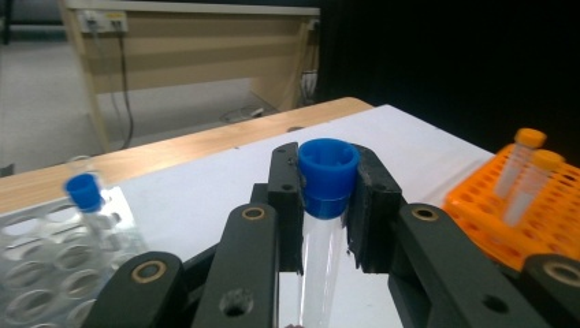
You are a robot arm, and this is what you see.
Distance of point column 222, row 164 from the lens in millimetres? Digits only.
415
How much distance separates the camera from point column 352, row 274 in millimetres? Digits only.
292
am i right that point column 84, row 302 is further from camera than point column 523, row 213
no
Which is further off, point column 26, row 99 or point column 333, row 129?
point column 26, row 99
What distance separates point column 26, row 99 from point column 84, row 302 in millimetres? Digits only.
2433
Report the point-to-point distance between point column 352, row 274 and point column 222, row 164. Report lengths in millimetres. Digits only.
226
How far is point column 523, row 213 located from point column 333, row 129 in millimetres? Digits only.
315
